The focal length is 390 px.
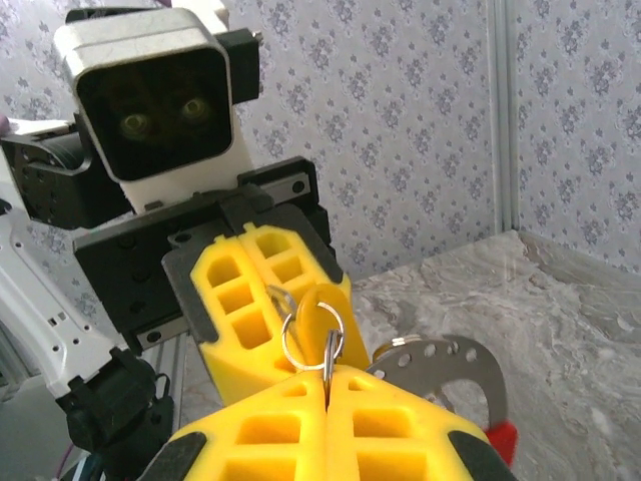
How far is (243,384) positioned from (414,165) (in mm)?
744

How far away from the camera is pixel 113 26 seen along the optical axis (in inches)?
4.15

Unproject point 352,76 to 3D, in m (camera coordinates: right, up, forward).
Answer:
(0.055, 0.298, 0.708)

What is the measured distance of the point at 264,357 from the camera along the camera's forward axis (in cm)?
11.0

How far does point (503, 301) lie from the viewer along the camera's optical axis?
619mm

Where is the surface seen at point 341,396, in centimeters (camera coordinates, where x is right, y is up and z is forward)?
(0.4, -3.0, 7.6)

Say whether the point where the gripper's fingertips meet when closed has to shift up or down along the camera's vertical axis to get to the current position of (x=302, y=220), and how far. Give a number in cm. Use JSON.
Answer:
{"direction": "up", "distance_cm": 4.3}

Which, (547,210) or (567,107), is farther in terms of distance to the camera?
(547,210)

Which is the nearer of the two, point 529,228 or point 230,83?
point 230,83

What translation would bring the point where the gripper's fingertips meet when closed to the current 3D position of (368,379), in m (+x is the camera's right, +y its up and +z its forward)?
(0.009, 0.006, -0.010)

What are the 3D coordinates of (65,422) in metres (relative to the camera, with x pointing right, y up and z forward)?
(-0.380, -0.269, 0.574)

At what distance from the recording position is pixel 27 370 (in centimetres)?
69.6

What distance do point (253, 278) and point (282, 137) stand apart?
0.617 m

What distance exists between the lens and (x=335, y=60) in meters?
0.691

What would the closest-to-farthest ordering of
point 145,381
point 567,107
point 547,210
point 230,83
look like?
point 230,83 → point 145,381 → point 567,107 → point 547,210

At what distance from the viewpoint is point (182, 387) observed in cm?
59.0

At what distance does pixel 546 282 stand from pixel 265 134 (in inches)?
21.28

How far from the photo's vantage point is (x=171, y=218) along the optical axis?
0.469 ft

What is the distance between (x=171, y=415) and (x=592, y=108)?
788 mm

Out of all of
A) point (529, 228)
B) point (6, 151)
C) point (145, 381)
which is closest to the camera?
point (6, 151)

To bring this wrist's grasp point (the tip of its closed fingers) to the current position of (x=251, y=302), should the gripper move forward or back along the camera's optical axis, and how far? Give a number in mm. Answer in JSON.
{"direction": "forward", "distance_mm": 33}

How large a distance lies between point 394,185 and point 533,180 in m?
0.286

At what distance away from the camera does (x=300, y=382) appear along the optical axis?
0.273ft

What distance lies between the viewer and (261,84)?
670 millimetres

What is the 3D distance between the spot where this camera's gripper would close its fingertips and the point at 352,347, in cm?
2.8

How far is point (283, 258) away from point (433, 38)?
0.741 metres

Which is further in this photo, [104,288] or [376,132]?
[376,132]
